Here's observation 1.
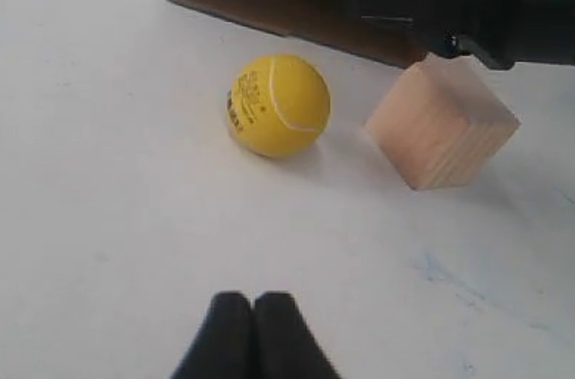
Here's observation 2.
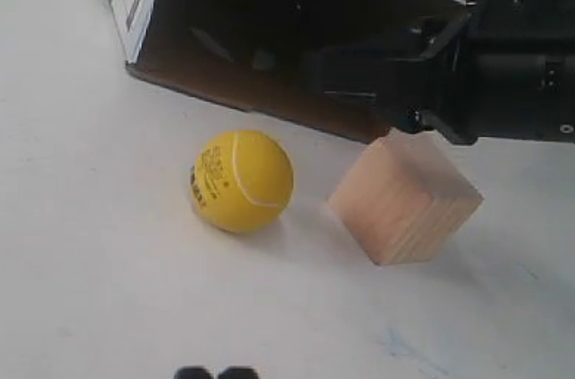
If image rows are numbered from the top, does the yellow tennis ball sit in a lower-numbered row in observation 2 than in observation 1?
no
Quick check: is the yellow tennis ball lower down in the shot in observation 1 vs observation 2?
no
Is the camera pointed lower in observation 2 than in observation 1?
no
